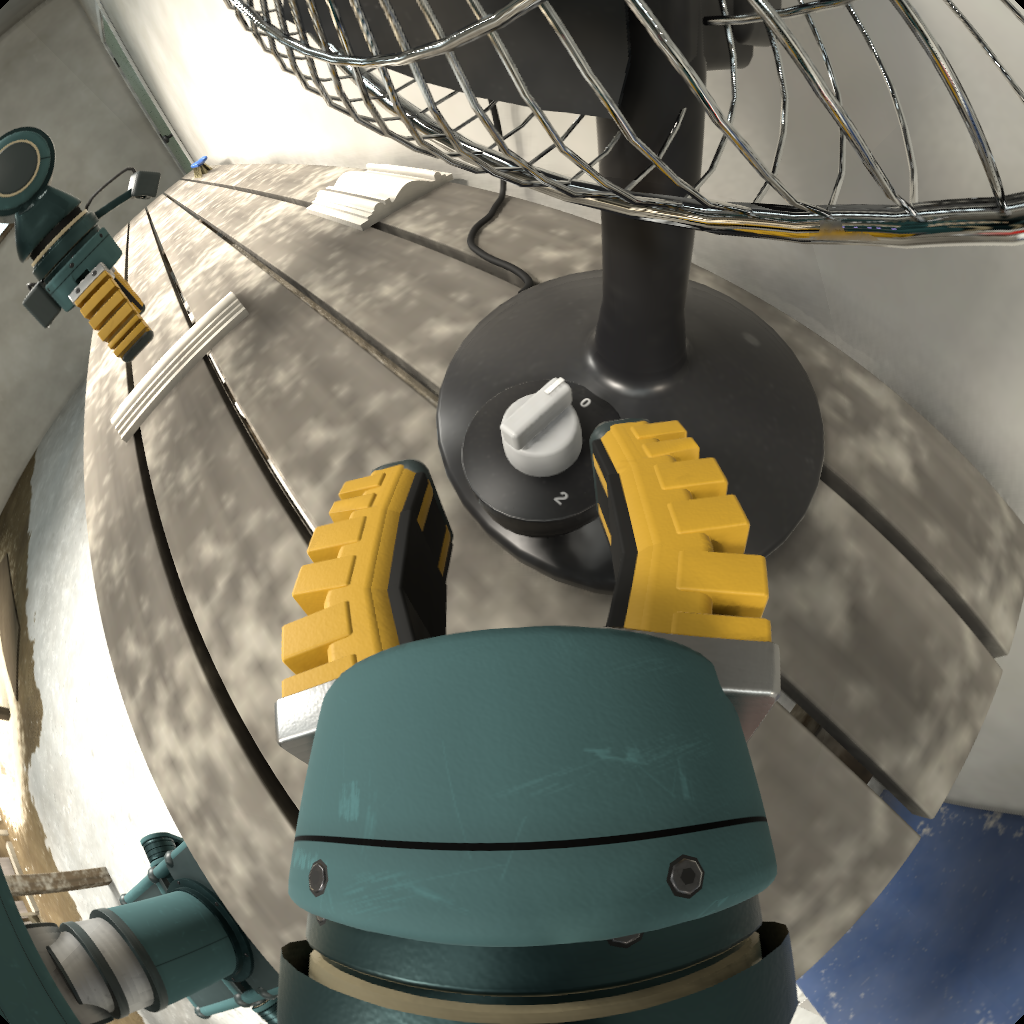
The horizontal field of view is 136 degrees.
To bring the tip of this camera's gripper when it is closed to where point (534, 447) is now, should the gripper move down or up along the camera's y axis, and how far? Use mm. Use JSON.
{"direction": "up", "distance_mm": 22}

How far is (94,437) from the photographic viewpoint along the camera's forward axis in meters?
0.332

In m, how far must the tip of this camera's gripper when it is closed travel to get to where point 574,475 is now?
0.056

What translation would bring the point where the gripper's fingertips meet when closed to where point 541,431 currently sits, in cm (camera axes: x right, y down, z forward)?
(1.0, -2.9, 4.1)

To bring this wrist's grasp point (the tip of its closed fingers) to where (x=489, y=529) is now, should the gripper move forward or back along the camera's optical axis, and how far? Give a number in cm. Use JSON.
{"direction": "forward", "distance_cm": 7.1}

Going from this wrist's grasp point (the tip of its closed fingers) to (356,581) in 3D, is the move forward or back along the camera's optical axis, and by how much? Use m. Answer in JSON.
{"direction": "back", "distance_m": 0.035}

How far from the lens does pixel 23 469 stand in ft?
6.513

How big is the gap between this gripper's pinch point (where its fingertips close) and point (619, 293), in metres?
0.090

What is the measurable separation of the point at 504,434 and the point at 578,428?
1.14 inches

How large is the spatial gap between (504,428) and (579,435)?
0.031 metres

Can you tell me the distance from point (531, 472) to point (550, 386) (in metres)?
0.034

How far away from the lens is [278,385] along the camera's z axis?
0.278 meters

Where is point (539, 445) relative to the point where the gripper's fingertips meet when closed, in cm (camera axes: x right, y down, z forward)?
(0.9, -2.3, 3.9)

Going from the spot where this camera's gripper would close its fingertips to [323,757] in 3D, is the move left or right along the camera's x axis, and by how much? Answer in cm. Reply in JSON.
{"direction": "left", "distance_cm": 2.4}

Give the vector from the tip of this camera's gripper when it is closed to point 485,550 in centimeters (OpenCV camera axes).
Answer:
(-1.4, 1.9, 8.2)

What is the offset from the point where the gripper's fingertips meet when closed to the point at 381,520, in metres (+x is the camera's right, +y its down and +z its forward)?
(-0.032, 0.003, -0.021)

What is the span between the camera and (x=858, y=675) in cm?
14.5

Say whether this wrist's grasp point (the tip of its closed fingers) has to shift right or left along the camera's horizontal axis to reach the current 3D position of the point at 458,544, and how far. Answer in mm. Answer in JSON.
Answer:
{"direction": "left", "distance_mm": 27}

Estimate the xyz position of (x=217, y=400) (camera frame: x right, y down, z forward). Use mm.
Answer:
(-241, -91, 289)

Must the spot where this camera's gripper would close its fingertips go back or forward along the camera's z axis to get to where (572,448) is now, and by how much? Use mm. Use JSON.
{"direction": "forward", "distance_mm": 43}
